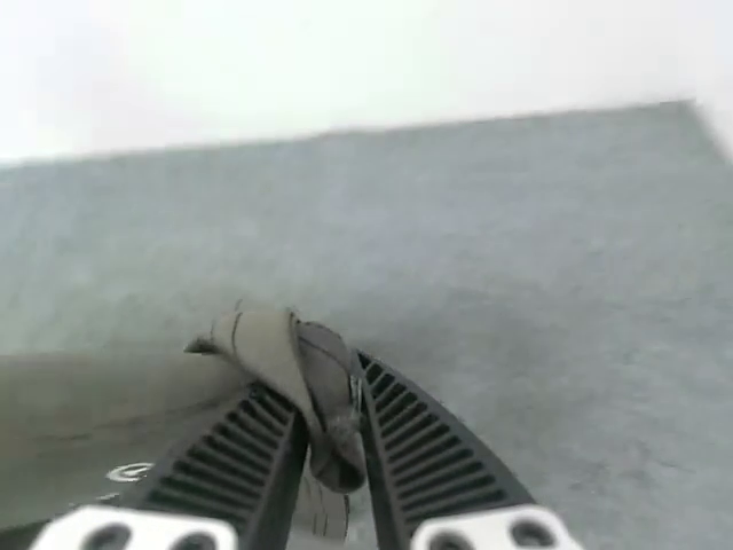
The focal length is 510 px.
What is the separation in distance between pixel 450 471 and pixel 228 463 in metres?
0.04

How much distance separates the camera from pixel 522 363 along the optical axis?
0.42 meters

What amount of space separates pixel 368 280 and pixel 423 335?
0.228 feet

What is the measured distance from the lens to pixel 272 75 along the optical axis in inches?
18.31

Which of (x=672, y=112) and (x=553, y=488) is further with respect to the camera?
(x=672, y=112)

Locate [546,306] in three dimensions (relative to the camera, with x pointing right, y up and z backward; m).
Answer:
(0.146, -0.027, -0.447)

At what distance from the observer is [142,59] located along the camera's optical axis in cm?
42.7

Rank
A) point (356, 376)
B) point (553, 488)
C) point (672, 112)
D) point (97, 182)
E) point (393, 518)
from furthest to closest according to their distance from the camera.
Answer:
point (672, 112), point (97, 182), point (553, 488), point (356, 376), point (393, 518)

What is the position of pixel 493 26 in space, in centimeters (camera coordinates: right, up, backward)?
(10.3, 22.2, -46.4)

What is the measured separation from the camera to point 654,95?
0.57 metres

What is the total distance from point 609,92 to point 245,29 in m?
0.38

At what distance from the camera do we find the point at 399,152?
535mm

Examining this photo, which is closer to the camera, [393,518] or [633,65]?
[393,518]

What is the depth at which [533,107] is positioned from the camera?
55.5 cm

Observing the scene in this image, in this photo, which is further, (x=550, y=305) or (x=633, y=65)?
(x=633, y=65)

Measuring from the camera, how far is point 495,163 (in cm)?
53.3

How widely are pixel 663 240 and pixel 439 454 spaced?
0.48 metres

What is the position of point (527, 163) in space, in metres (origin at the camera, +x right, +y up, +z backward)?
(0.154, 0.116, -0.533)

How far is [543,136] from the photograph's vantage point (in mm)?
555

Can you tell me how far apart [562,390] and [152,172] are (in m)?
0.43

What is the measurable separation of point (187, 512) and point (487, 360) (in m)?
0.36

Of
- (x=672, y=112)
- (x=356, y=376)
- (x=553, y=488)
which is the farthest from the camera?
(x=672, y=112)

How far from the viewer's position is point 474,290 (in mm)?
452
